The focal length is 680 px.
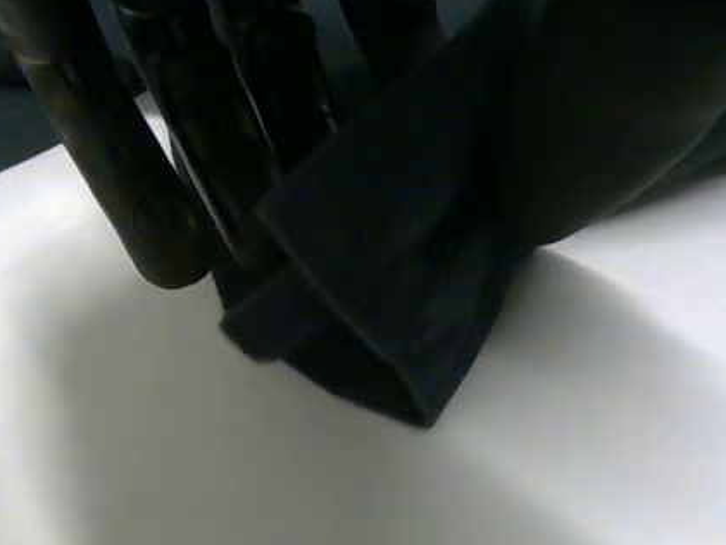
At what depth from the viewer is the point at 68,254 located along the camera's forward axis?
171mm

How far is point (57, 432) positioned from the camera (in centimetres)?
12.9

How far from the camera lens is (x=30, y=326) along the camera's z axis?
0.154 metres

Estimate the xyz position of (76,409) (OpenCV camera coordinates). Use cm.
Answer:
(-5.7, 2.7, 13.3)

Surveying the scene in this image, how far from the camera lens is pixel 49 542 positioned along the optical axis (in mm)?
111

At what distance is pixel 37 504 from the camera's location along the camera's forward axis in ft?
0.385

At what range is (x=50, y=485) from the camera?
0.121 m

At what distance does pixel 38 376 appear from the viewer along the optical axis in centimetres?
14.2

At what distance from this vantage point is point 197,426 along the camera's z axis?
12.7 cm

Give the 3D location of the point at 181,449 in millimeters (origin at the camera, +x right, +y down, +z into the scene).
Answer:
(-34, 33, 125)

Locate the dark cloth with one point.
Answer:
(388, 290)
